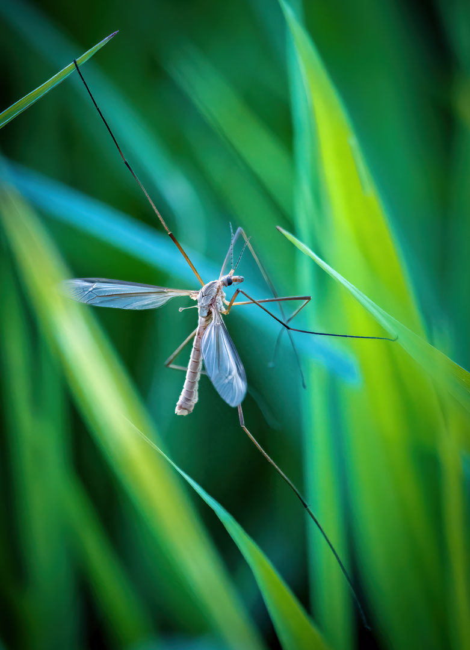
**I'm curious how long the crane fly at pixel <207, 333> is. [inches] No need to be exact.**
Maybe 3 inches.

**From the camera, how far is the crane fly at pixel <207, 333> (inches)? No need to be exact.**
The crane fly at pixel <207, 333> sits about 2 inches away.

